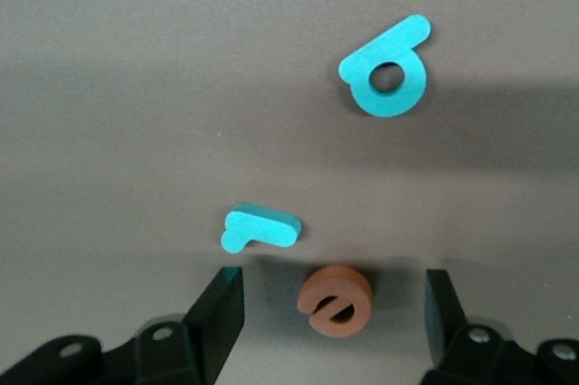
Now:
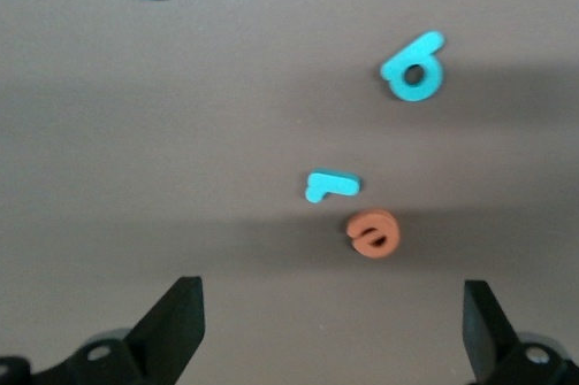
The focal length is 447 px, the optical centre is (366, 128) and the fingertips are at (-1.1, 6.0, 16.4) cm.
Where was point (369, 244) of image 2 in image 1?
[328, 318]
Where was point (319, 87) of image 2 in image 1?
[250, 88]
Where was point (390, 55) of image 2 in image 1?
[354, 47]
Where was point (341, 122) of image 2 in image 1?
[279, 140]
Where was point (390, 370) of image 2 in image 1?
out of view
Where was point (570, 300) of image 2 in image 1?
out of view
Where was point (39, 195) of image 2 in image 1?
out of view
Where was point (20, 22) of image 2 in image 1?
out of view
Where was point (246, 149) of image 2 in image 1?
[143, 170]
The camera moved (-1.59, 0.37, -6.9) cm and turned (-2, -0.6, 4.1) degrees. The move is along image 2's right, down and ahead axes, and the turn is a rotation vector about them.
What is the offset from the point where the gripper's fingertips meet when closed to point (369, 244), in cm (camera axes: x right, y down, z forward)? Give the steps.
Match in image 1: (328, 318)
Lens distortion: small
With the camera's turn undone = (328, 318) rotated by (2, 0.6, -4.1) degrees = (346, 302)
Disparity in y = 302 - 244 = 58 px
Pixels from centre = 302 - 128 = 174 px
Depth = (focal length · move down - pixels from centre · move ahead) / disparity = (447 · 0.37 - 174 · (-6.9)) / 58 = (165.39 - (-1200.6)) / 58 = 1365.99 / 58 = 23.6 cm
Right of the camera = (x - centre x) · depth / focal length = (369 - 366) · 23.6 / 447 = 0.2 cm
Down from the camera = (y - centre y) · depth / focal length = (244 - 128) · 23.6 / 447 = 6.1 cm
From the fingertips = (right, down, depth) - fingertips = (0.2, 6.1, 23.6) - (-1.1, 6.0, 16.4) = (1.3, 0.1, 7.2) cm
Is that point where the fingertips would close? no
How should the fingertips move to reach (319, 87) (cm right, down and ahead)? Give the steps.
Match in image 1: (250, 88)
Lens distortion: small
With the camera's turn undone = (250, 88) rotated by (2, 0.6, -4.1) degrees = (251, 81)
Disparity in x = 251 - 319 = -68 px
Pixels from centre = 251 - 366 = -115 px
Depth = (focal length · move right - pixels from centre · move ahead) / disparity = (447 · (-1.59) - (-115) · (-6.9)) / (-68) = (-710.73 - 793.5) / (-68) = -1504.23 / (-68) = 22.1 cm
Right of the camera = (x - centre x) · depth / focal length = (319 - 366) · 22.1 / 447 = -2.3 cm
Down from the camera = (y - centre y) · depth / focal length = (87 - 128) · 22.1 / 447 = -2.0 cm
From the fingertips = (right, down, depth) - fingertips = (-2.3, -2.0, 22.1) - (-1.1, 6.0, 16.4) = (-1.2, -8.0, 5.7) cm
Is that point where the fingertips would close? no
